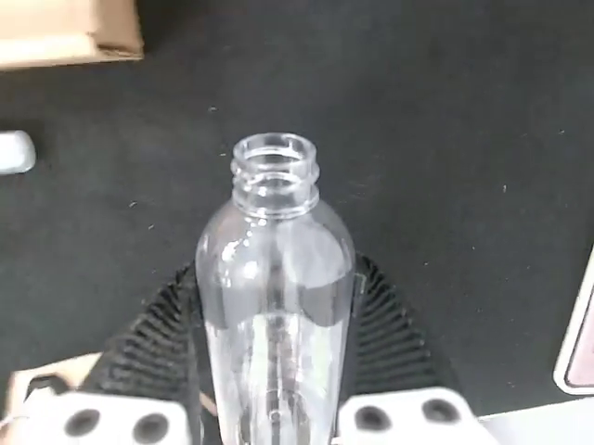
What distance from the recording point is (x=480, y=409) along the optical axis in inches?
10.06

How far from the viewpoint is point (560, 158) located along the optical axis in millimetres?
205

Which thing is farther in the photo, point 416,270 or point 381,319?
point 416,270

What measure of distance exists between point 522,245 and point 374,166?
3.60 inches

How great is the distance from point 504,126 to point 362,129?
67 millimetres

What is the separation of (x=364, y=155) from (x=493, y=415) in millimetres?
184

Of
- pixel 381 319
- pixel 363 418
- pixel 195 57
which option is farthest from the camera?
pixel 195 57

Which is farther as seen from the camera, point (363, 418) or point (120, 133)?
point (120, 133)

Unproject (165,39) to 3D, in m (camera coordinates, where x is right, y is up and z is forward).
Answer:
(-0.053, 0.076, 0.180)

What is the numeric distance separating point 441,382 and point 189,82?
15.6 cm

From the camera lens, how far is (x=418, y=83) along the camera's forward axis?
7.50 inches

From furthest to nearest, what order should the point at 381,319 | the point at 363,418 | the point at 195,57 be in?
the point at 195,57 → the point at 381,319 → the point at 363,418

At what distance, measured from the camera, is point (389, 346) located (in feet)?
0.309

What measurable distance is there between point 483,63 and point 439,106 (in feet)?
0.083

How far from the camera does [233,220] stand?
0.108 meters

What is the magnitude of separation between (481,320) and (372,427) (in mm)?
185

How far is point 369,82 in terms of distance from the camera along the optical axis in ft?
0.621

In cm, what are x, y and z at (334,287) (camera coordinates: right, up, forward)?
(1.1, -1.9, 11.0)

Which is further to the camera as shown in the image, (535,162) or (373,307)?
(535,162)

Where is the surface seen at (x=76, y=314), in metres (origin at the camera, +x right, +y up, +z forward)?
(-0.113, -0.051, 0.222)

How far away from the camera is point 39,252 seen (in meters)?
0.209

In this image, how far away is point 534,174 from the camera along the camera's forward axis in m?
0.207

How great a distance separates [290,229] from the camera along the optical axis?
106 mm
